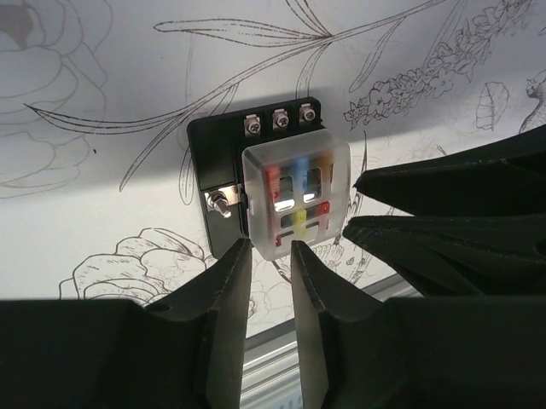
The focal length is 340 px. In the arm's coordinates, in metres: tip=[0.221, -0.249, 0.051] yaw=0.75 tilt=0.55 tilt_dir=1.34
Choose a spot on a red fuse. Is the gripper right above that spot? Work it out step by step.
Red fuse: at (271, 170)
Going straight down, the gripper lands at: (229, 204)
Error right in the image ~ 0.015 m
Error up in the image ~ 0.025 m
Image right, in the arm's axes = (cos(yaw), sin(yaw)) = (cos(0.75), sin(0.75)) = (0.732, 0.682)
Image up, in the arm's axes = (-sin(yaw), cos(yaw)) = (-0.682, 0.732)
Move = error right * image right + error up * image up = 0.015 * (0.732, 0.682) + 0.025 * (-0.682, 0.732) = (-0.006, 0.029) m
Goal = tip + move = (0.221, -0.249) + (-0.006, 0.029) = (0.215, -0.220) m
Length of the move = sqrt((-0.006)**2 + 0.029**2) = 0.030 m
Lined up (within 0.02 m)? 0.030 >= 0.02, so no
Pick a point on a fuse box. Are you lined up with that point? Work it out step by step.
Fuse box: at (296, 176)
Going straight down, the gripper lands at: (229, 204)
Error right in the image ~ 0.028 m
Error up in the image ~ 0.019 m
Image right, in the arm's axes = (cos(yaw), sin(yaw)) = (cos(0.75), sin(0.75)) = (0.732, 0.682)
Image up, in the arm's axes = (-sin(yaw), cos(yaw)) = (-0.682, 0.732)
Move = error right * image right + error up * image up = 0.028 * (0.732, 0.682) + 0.019 * (-0.682, 0.732) = (0.008, 0.033) m
Goal = tip + move = (0.221, -0.249) + (0.008, 0.033) = (0.229, -0.216) m
Length of the move = sqrt(0.008**2 + 0.033**2) = 0.034 m
Lined up (within 0.02 m)? 0.034 >= 0.02, so no
